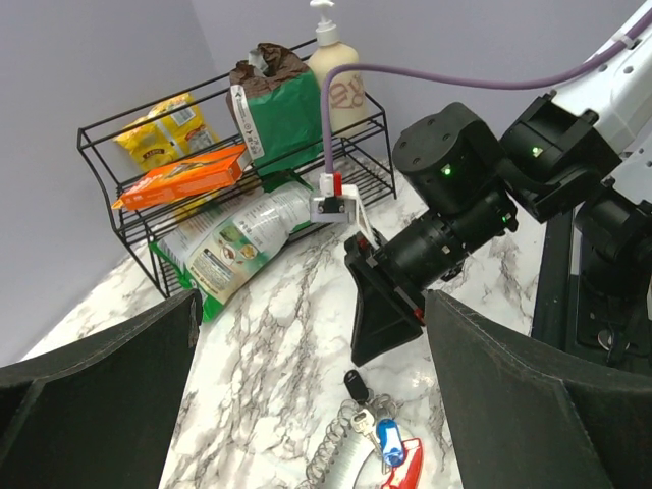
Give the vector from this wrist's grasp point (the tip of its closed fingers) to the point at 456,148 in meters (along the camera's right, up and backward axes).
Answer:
(0.098, 0.091, -0.135)

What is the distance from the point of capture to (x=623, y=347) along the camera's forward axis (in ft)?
1.432

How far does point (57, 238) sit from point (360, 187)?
21.04 inches

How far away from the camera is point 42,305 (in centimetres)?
65.8

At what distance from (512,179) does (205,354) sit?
45.5cm

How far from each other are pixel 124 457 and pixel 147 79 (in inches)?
32.07

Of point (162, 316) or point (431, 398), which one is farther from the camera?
point (431, 398)

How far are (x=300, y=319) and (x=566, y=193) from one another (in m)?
0.379

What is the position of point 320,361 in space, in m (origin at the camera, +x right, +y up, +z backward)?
(-0.011, -0.145, -0.518)

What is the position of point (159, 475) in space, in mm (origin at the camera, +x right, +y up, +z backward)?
(-49, -65, -114)

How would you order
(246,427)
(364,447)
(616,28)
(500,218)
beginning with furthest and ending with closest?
(616,28) → (246,427) → (364,447) → (500,218)

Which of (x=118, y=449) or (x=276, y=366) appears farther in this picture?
(x=276, y=366)

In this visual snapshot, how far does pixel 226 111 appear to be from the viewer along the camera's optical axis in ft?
3.070

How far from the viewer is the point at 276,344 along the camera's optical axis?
55.0cm

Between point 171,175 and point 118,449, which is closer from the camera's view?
point 118,449

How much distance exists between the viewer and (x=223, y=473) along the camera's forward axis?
1.448 feet

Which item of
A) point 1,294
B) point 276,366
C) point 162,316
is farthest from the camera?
point 1,294

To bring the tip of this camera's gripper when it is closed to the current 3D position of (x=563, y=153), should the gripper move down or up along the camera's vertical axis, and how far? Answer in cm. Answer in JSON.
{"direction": "up", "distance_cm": 9.1}

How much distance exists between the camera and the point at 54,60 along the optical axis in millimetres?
615

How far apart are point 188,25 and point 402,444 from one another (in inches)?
33.73

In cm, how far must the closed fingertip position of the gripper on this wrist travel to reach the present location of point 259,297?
48.5

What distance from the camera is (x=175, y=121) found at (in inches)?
29.87

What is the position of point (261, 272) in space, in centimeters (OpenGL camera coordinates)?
(-11.1, -3.8, -65.8)

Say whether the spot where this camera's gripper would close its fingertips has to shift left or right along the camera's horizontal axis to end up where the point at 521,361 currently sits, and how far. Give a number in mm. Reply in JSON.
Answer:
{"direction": "right", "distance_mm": 46}

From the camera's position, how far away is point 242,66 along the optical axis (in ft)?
1.772

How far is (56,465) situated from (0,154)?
2.245 feet

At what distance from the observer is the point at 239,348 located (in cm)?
55.8
